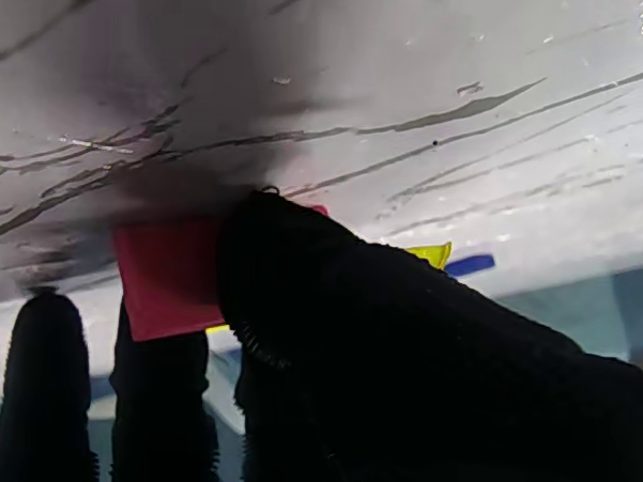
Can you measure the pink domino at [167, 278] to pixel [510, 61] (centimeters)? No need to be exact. 5 cm
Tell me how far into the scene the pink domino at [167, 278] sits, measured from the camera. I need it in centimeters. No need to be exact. 9 cm
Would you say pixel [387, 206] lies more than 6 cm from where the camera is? Yes
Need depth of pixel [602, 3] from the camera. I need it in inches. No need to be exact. 3 in
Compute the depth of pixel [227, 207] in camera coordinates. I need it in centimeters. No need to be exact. 9 cm
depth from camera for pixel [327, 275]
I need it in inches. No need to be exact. 3 in
